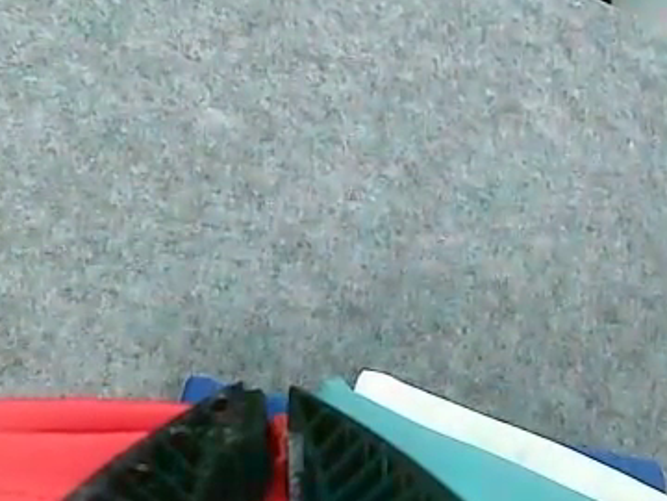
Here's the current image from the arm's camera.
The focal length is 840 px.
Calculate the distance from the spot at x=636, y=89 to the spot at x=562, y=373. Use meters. Approximately 0.130 meters
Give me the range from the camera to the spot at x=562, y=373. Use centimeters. Approximately 33.0 centimeters
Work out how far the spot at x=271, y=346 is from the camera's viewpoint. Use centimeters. Approximately 30.2 centimeters
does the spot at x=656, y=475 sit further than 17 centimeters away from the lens Yes
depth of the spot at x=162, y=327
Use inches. Approximately 11.6 inches
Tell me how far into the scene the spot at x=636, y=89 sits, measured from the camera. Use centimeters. Approximately 37.0 centimeters
